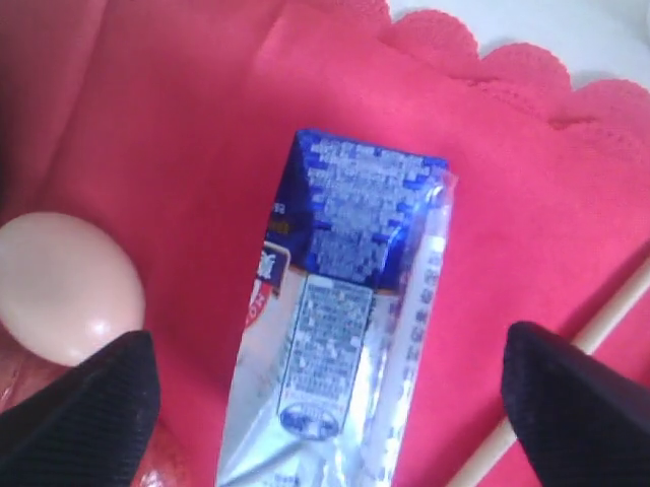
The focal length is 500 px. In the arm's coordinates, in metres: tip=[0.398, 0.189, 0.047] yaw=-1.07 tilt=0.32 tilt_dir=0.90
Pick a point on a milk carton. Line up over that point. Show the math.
Milk carton: pixel (345, 305)
Going straight down, the gripper lands at: (334, 349)
Offset right in the image ≈ 0.003 m
Offset up in the image ≈ 0.011 m
Image right, in the arm's axes = (cos(yaw), sin(yaw)) = (cos(-1.07), sin(-1.07)) = (0.480, -0.877)
Image up, in the arm's axes = (-sin(yaw), cos(yaw)) = (0.877, 0.480)
Move = offset right × image right + offset up × image up = 0.003 × (0.480, -0.877) + 0.011 × (0.877, 0.480) = (0.011, 0.003) m
Target = tip + move = (0.398, 0.189) + (0.011, 0.003) = (0.409, 0.192) m
Length of the move = √(0.011² + 0.003²) = 0.011 m
Lined up already (within 0.02 m)? 0.011 < 0.02, so yes
